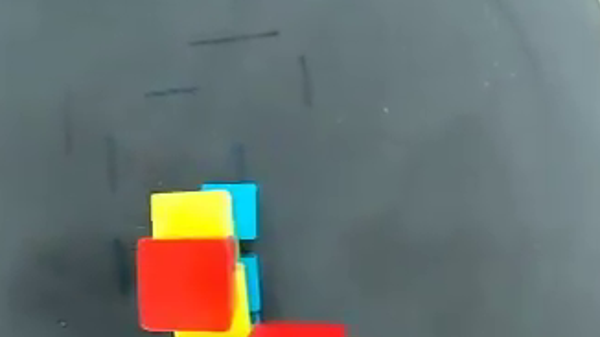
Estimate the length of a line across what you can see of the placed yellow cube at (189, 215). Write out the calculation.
Real size ≈ 3.2 cm
Endpoints: (151, 217), (230, 213)
Apparent size = √((230 − 151)² + (217 − 213)²) = 79 px
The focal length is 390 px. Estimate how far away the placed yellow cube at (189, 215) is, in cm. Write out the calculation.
Distance from the camera = focal length × real size ÷ apparent size = 390 × 3.2 ÷ 79 = 15.8 cm
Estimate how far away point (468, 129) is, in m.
0.253
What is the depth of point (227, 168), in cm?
23.7
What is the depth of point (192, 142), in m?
0.236
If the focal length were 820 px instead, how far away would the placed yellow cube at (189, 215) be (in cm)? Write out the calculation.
Distance from the camera = focal length × real size ÷ apparent size = 820 × 3.2 ÷ 79 = 33.2 cm
